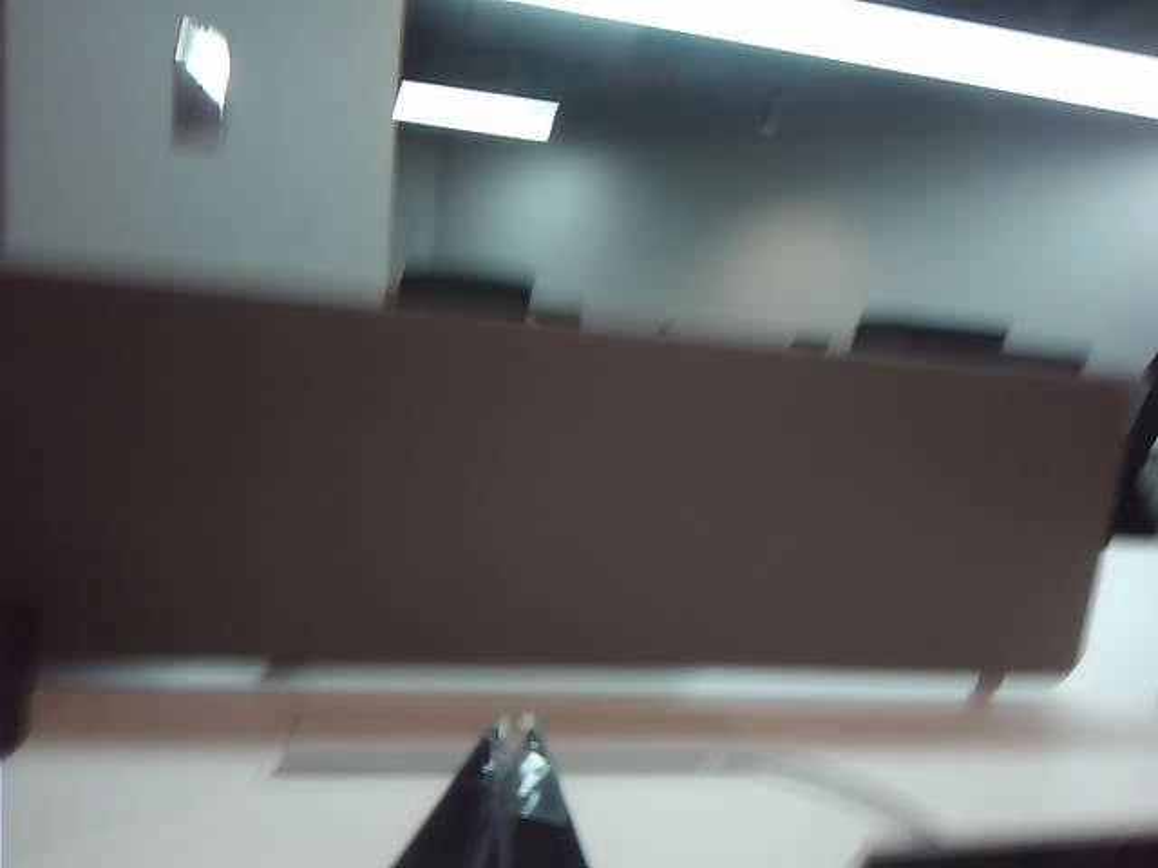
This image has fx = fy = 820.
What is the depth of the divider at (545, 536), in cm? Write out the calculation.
Real size ≈ 30.4 cm
Edge pixels: (534, 663), (565, 333)
Size in pixels = √((565 − 534)² + (663 − 333)²) = 331 px
Depth = focal length × real size ÷ size in pixels = 820 × 30.4 ÷ 331 = 75.3 cm
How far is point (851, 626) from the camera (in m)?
0.780
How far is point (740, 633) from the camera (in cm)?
76.9
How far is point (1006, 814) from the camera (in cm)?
60.9
